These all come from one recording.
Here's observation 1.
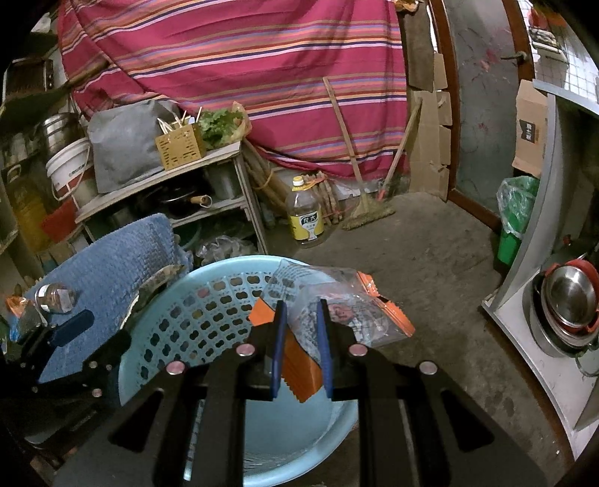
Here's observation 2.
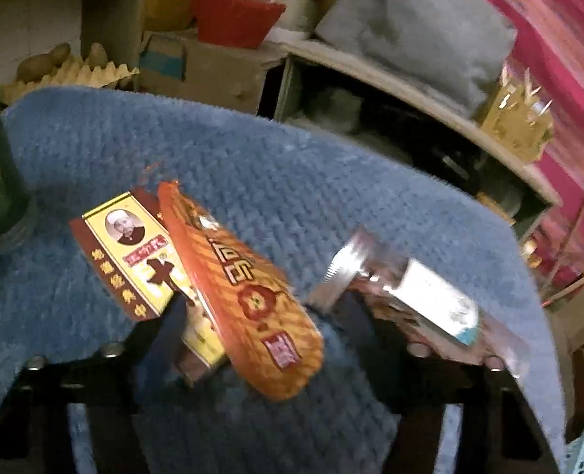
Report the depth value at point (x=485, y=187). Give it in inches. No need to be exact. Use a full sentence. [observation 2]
The distance between the lens and point (x=485, y=187) is 26 in.
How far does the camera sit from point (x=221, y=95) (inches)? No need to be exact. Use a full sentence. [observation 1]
From the lens, point (x=221, y=95) is about 35 in away.
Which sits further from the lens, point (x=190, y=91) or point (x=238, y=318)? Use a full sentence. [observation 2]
When point (x=238, y=318) and point (x=190, y=91) are compared by camera distance, the farther is point (x=190, y=91).
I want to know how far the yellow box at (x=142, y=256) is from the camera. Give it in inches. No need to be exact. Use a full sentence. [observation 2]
Relative to the camera, the yellow box at (x=142, y=256) sits at a depth of 6 in.
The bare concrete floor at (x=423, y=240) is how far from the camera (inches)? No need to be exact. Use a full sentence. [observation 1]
The camera is separated from the bare concrete floor at (x=423, y=240) by 41 in.
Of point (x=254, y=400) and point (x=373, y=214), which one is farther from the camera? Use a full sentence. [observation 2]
Ranking point (x=373, y=214) and point (x=254, y=400) by depth, the farther comes out as point (x=373, y=214).
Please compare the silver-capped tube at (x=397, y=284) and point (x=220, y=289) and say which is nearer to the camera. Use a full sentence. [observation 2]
Looking at the silver-capped tube at (x=397, y=284) and point (x=220, y=289), the camera sits closer to point (x=220, y=289).
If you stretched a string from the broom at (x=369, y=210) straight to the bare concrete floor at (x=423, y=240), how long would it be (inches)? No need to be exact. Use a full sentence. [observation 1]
The vector from the broom at (x=369, y=210) to the bare concrete floor at (x=423, y=240) has a length of 14 in.
